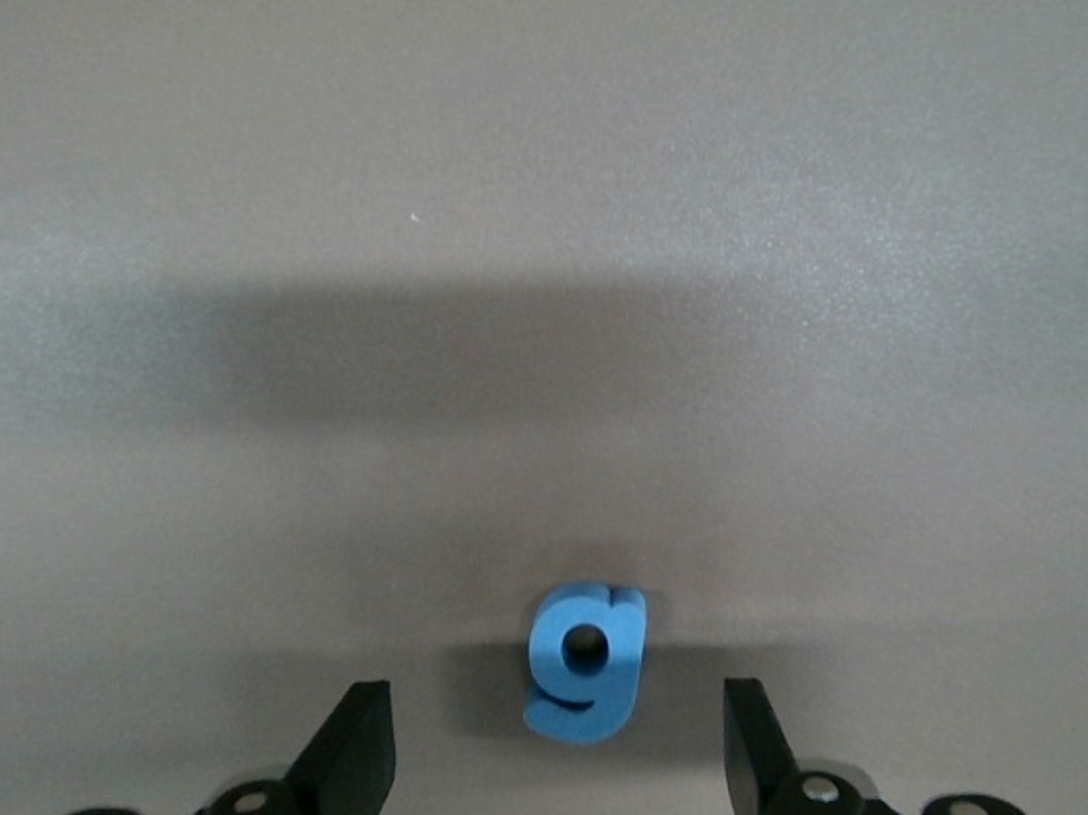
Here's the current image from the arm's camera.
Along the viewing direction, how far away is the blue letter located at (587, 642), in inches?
It's 6.5 in away.
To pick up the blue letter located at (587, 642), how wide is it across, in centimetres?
Probably around 2.3 cm.
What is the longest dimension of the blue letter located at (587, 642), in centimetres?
Probably 3.4 cm.
